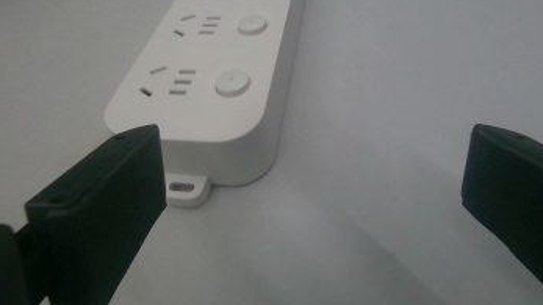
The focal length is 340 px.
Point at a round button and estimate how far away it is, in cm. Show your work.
Position in the image: (232, 83)
Endpoints: (216, 82), (249, 82)
Size in the image = 249 - 216 = 33 px
Actual size ≈ 1.4 cm
Depth = focal length × actual size / size in the image = 340 × 1.4 / 33 = 14.4 cm
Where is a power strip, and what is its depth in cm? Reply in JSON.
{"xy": [204, 88], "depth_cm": 14.3}
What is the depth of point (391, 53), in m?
0.19
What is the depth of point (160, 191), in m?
0.09
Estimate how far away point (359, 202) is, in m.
0.14
